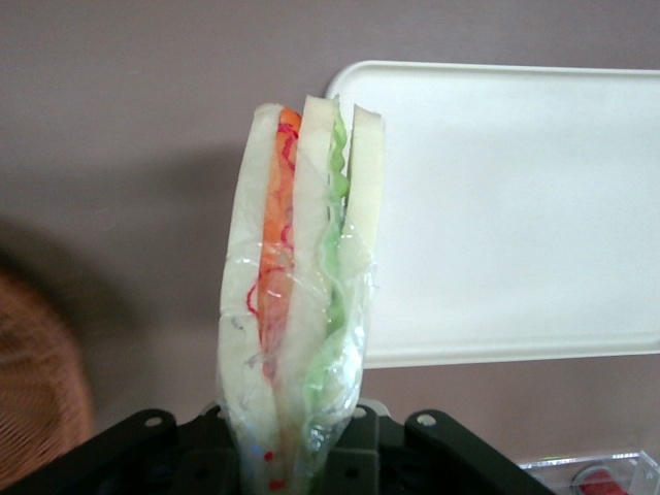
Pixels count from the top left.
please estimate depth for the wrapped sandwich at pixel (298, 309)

10.4 centimetres.

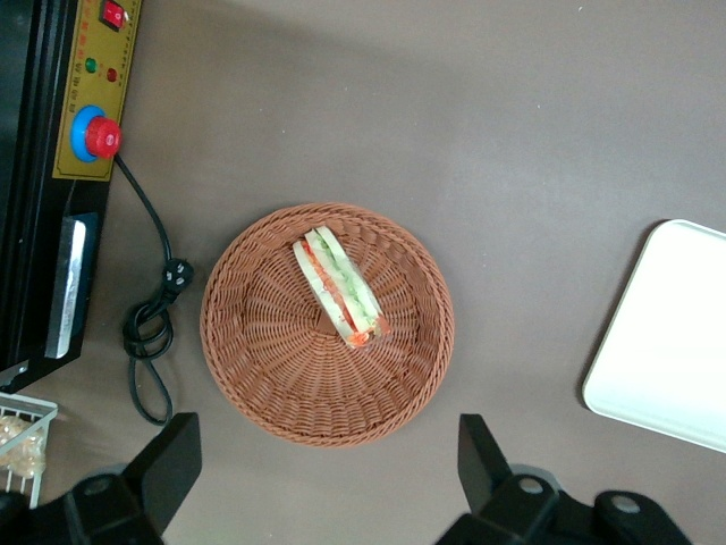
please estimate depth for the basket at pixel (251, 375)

55.6 centimetres.

